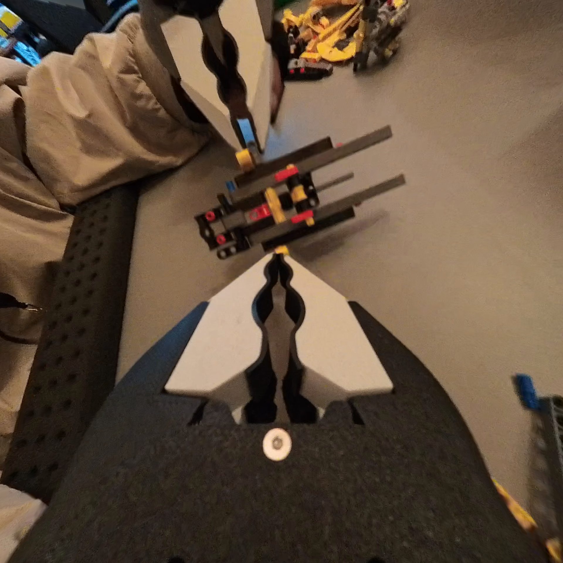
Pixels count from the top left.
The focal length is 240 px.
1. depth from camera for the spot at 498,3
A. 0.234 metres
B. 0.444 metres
A.
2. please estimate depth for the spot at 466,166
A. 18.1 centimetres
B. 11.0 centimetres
A.
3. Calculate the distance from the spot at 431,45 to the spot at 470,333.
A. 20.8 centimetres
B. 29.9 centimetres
B.
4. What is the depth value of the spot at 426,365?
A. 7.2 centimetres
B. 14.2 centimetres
B.
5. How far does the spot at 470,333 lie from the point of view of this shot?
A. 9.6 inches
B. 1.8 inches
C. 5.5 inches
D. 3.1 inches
C.
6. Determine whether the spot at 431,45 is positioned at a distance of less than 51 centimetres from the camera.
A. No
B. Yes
B.
